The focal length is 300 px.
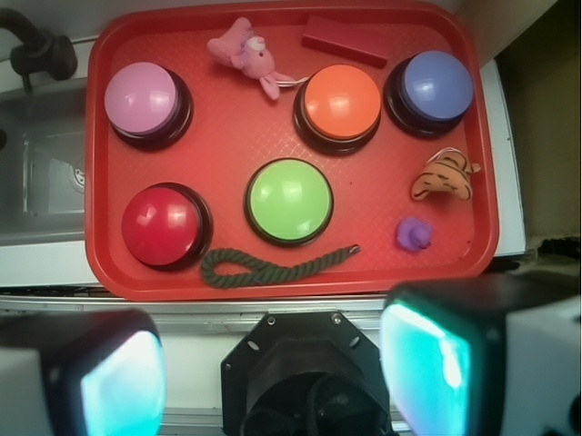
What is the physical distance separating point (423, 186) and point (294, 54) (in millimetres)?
193

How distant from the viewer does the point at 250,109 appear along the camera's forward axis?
1.017 ft

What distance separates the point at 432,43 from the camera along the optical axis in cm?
31.5

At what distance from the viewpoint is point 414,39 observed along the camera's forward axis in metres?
0.31

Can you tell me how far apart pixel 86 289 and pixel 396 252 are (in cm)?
32.4

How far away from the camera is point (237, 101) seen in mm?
310

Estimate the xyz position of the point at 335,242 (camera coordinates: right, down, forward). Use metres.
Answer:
(0.058, 0.020, 0.298)

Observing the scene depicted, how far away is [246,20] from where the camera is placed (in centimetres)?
29.6

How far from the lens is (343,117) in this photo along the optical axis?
0.920ft

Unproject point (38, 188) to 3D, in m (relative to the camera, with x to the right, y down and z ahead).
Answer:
(-0.266, -0.038, 0.318)

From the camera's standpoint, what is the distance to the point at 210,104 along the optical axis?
309 mm

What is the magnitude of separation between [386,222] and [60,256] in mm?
346

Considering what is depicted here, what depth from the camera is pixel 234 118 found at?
0.31 meters

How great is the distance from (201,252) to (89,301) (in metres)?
0.14

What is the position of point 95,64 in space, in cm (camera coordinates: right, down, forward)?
(-19.2, -16.9, 30.2)

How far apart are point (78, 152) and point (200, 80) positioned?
0.16 meters

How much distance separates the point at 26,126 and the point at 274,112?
0.29 m

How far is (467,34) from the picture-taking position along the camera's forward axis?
1.007 feet
